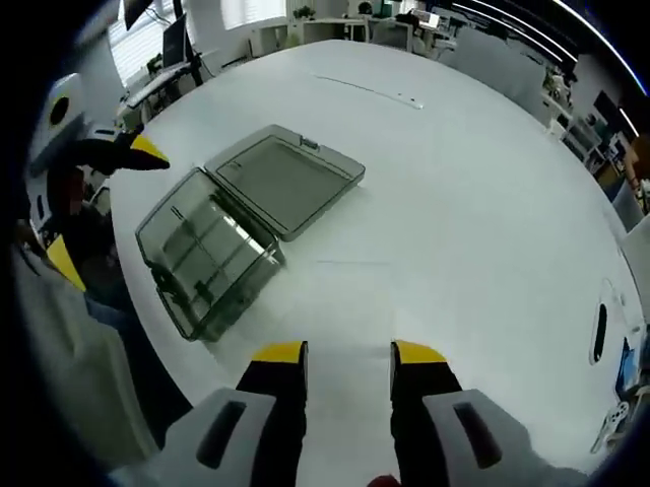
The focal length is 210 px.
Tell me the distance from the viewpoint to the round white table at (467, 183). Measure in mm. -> It's 259 mm away.
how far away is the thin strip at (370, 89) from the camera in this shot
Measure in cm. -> Depth: 37.9 cm.
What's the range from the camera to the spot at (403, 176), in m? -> 0.256 m or so.
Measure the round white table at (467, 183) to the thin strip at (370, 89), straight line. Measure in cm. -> It's about 30.8 cm.
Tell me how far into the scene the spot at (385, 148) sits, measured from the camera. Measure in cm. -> 28.0 cm or so.
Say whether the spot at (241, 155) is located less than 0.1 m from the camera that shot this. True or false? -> False.
